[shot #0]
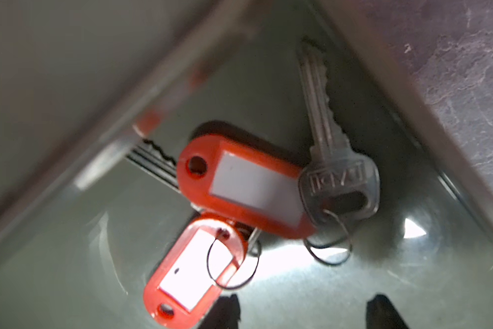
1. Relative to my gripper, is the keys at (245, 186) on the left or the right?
Left, judging by the image.
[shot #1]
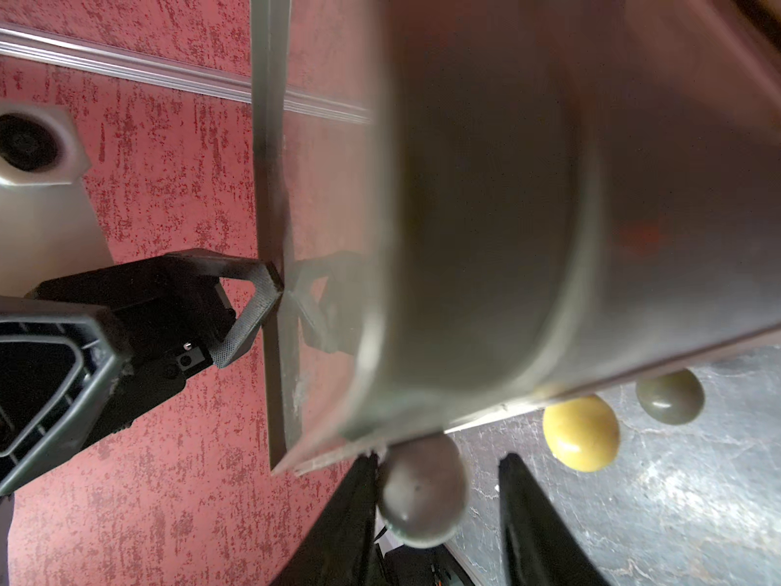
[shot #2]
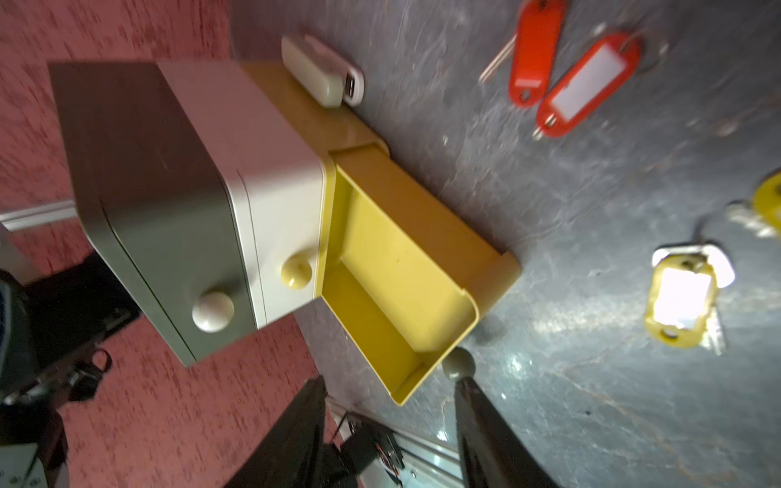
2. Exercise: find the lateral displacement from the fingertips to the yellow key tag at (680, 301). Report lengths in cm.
My estimate is 15 centimetres right.
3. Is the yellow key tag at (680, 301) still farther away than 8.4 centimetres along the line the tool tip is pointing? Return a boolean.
False
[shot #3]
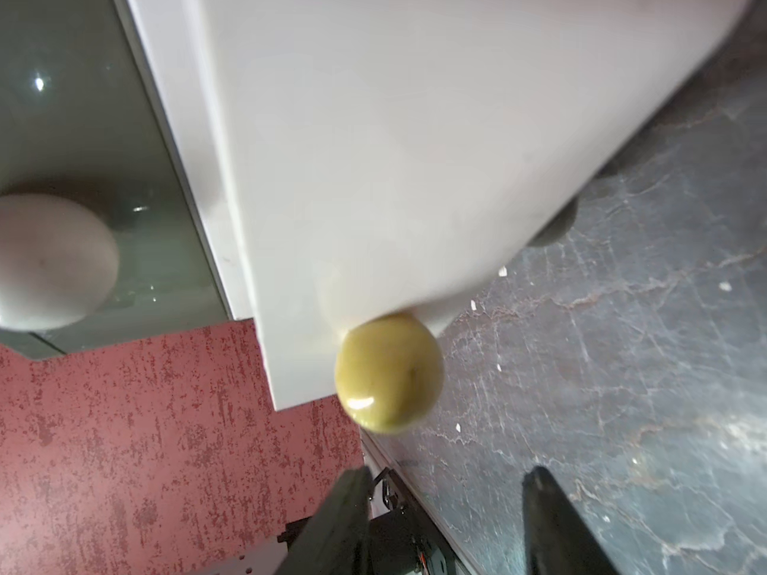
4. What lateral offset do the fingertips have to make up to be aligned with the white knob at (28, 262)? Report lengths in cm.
About 9 centimetres left, I think.
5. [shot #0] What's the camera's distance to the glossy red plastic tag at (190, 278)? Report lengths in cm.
11 centimetres from the camera.
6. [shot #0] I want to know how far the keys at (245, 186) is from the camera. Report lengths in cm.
It's about 11 centimetres away.
